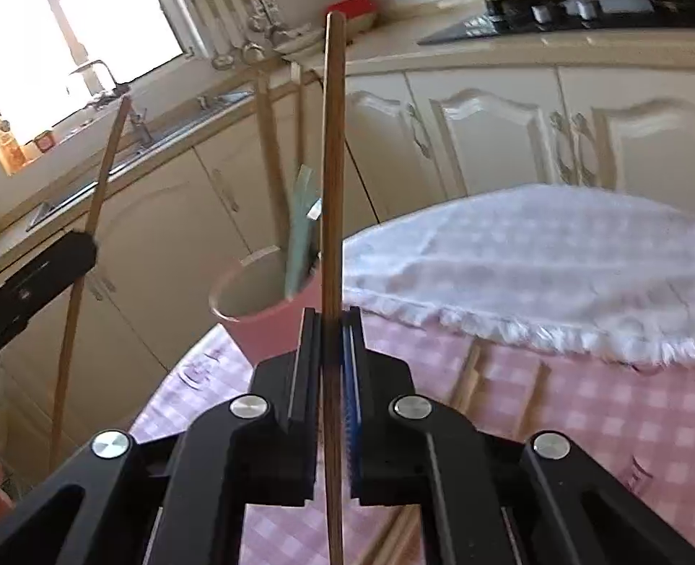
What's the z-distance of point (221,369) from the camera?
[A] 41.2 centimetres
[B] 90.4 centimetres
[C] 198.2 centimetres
[A]
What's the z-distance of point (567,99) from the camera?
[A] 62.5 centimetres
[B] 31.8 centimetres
[A]
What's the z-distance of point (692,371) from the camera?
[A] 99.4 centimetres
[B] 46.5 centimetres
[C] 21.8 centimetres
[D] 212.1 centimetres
[C]
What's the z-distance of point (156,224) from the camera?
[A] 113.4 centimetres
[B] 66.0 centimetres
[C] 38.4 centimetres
[A]
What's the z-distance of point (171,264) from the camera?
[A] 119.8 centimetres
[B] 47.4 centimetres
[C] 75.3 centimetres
[A]
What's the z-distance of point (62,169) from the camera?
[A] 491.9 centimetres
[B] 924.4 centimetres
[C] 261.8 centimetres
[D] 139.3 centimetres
[D]
